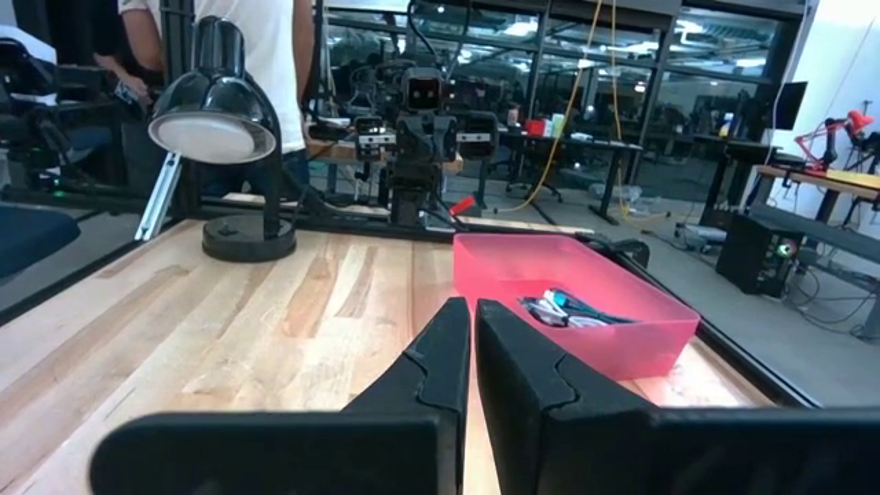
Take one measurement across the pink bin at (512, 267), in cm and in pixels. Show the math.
Physical size ~ 27.8 cm
Edges: (455, 241), (681, 352)
Size in pixels = sqrt((681 - 455)**2 + (352 - 241)**2) = 252 px
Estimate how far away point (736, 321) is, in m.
2.600
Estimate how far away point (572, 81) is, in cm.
432.2
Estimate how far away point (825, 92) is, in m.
3.649
